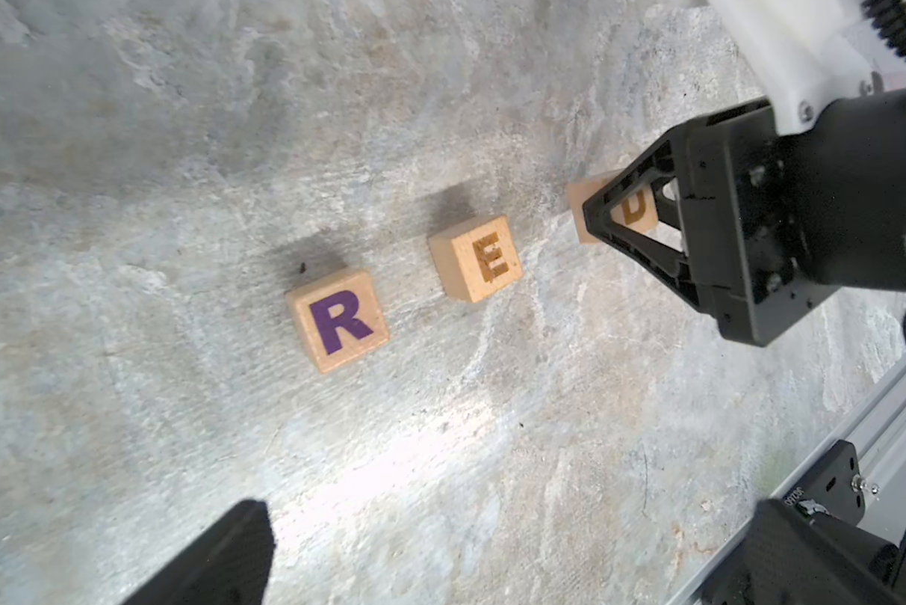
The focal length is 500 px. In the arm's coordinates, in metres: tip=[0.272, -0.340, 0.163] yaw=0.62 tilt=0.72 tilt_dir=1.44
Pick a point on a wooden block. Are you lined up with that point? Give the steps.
Wooden block: at (337, 311)
Spot straight below the gripper: (339, 367)
Error right in the image ≈ -0.008 m
Error up in the image ≈ 0.027 m
Image right, in the arm's axes = (cos(yaw), sin(yaw)) = (cos(0.62), sin(0.62)) = (0.814, 0.581)
Image up, in the arm's axes = (-sin(yaw), cos(yaw)) = (-0.581, 0.814)
Move = error right × image right + error up × image up = -0.008 × (0.814, 0.581) + 0.027 × (-0.581, 0.814) = (-0.022, 0.017) m
Goal = tip + move = (0.272, -0.340) + (-0.022, 0.017) = (0.250, -0.323) m
Length of the move = √((-0.022)² + 0.017²) = 0.028 m
Lined up (within 0.02 m)? 0.028 ≥ 0.02, so no
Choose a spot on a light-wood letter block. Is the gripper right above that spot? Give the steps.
Light-wood letter block: at (476, 258)
Spot straight below the gripper: (339, 367)
Error right in the image ≈ 0.053 m
Error up in the image ≈ 0.046 m
Image right, in the arm's axes = (cos(yaw), sin(yaw)) = (cos(0.62), sin(0.62)) = (0.814, 0.581)
Image up, in the arm's axes = (-sin(yaw), cos(yaw)) = (-0.581, 0.814)
Move = error right × image right + error up × image up = 0.053 × (0.814, 0.581) + 0.046 × (-0.581, 0.814) = (0.016, 0.068) m
Goal = tip + move = (0.272, -0.340) + (0.016, 0.068) = (0.288, -0.272) m
Length of the move = √(0.016² + 0.068²) = 0.070 m
Lined up (within 0.02 m)? 0.070 ≥ 0.02, so no
